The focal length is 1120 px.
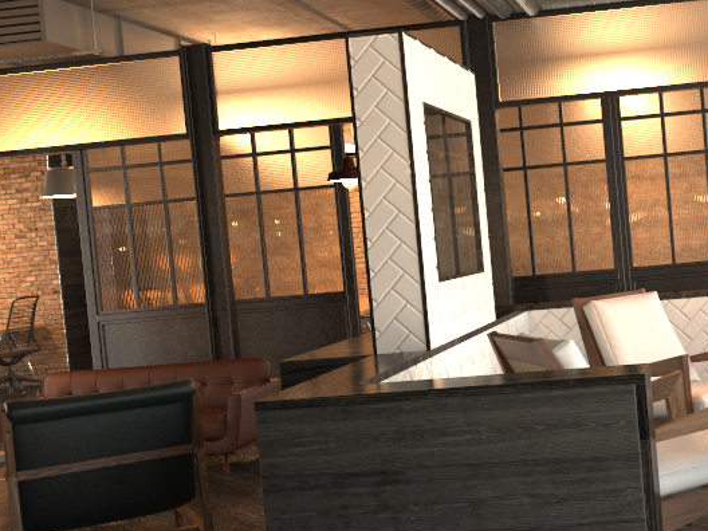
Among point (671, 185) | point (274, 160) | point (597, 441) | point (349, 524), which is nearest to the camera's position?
point (597, 441)

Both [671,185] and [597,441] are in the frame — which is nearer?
[597,441]

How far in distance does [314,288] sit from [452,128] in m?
3.96

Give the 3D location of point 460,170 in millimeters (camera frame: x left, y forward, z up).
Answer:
(-510, 5328, 450)

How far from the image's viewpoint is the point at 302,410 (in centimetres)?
345

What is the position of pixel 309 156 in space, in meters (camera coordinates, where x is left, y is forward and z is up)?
(0.32, 9.01, 0.85)

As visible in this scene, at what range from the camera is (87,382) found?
765 cm

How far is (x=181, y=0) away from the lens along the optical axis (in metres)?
8.29

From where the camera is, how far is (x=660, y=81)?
7.10 meters

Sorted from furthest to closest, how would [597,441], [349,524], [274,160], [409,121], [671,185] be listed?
[274,160], [671,185], [409,121], [349,524], [597,441]

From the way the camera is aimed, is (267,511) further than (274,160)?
No

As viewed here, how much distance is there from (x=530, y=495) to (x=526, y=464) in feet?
0.30

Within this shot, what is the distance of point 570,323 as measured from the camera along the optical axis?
6603mm

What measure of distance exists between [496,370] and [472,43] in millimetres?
2699

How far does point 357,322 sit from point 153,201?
191 centimetres

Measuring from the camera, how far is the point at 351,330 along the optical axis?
8.93 meters

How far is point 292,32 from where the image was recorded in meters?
9.65

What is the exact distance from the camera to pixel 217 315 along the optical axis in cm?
813

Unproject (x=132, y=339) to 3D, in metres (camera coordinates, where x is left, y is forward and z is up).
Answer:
(1.70, 9.53, -0.59)

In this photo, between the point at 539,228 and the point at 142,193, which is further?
the point at 142,193

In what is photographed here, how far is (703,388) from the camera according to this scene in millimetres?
5117

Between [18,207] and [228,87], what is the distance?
6.74 m

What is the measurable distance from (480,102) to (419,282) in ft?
10.6
